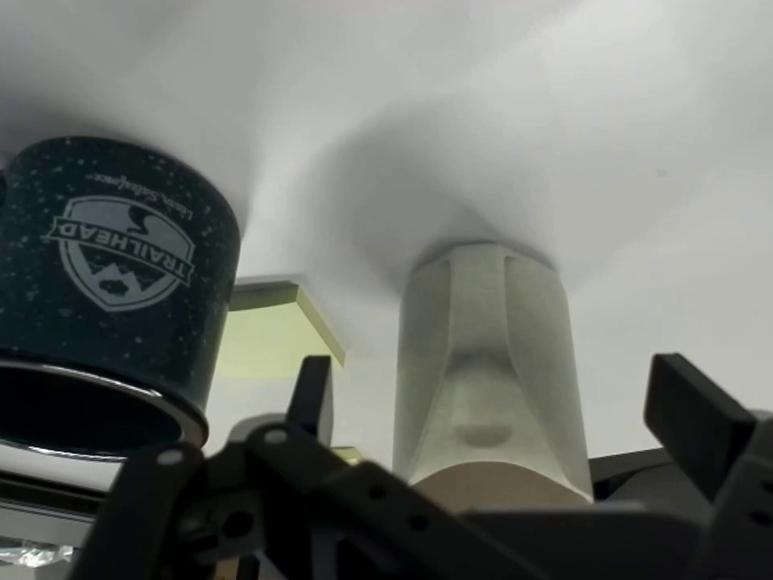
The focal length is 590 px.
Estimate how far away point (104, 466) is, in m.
0.585
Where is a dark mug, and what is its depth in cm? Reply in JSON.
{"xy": [55, 347], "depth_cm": 17.0}
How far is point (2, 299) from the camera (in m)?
0.174
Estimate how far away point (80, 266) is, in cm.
18.4
